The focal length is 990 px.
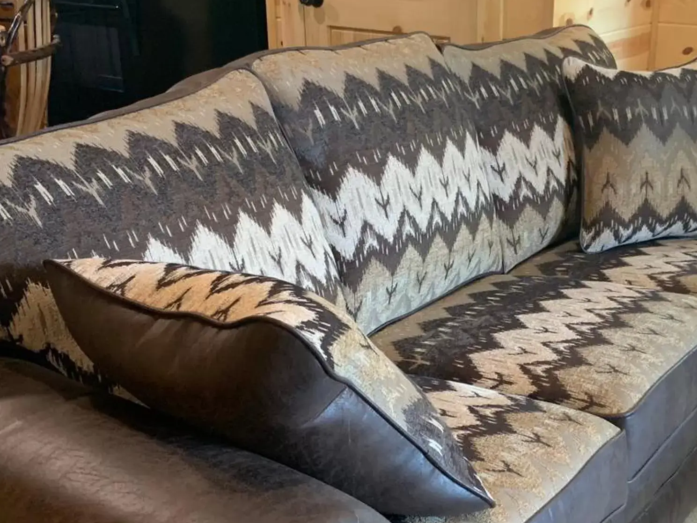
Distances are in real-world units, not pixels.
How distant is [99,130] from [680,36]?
2840mm

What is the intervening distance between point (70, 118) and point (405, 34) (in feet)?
8.64

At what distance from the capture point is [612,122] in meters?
2.38

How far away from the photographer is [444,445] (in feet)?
3.91

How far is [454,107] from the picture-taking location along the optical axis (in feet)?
7.24

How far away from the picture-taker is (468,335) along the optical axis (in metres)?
1.87

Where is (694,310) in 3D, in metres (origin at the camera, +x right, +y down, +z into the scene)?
(0.70, 0.10, 1.94)

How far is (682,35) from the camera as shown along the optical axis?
3.74 m

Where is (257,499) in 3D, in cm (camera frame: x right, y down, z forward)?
(-9, 23, 97)

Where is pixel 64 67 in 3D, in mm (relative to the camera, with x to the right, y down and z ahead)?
(-1265, -869, 4729)

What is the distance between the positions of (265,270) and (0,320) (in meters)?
0.43

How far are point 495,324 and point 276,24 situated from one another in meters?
2.19

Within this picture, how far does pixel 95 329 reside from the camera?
3.92ft

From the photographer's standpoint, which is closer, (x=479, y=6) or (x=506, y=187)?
(x=506, y=187)

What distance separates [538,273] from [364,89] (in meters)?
0.61

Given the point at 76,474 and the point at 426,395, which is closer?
the point at 76,474

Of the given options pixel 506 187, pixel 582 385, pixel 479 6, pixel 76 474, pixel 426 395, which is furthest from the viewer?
pixel 479 6

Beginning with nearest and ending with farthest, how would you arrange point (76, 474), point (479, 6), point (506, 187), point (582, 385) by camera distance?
point (76, 474) < point (582, 385) < point (506, 187) < point (479, 6)

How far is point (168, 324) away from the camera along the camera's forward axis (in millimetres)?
1108

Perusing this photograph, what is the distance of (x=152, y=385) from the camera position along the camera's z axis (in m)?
1.12

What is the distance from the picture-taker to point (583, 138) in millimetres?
2432

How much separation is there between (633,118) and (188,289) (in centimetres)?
155
